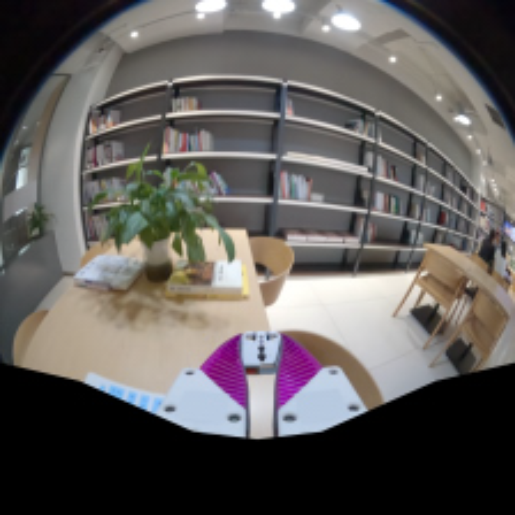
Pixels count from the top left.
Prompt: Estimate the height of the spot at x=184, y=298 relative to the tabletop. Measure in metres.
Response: 0.000 metres

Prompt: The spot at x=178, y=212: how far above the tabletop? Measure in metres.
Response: 0.242 metres

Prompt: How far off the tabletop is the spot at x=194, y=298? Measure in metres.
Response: 0.000 metres

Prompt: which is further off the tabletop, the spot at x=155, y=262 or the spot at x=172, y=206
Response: the spot at x=172, y=206

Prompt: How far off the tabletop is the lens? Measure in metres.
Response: 0.327 metres

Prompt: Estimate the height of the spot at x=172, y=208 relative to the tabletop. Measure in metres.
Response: 0.249 metres

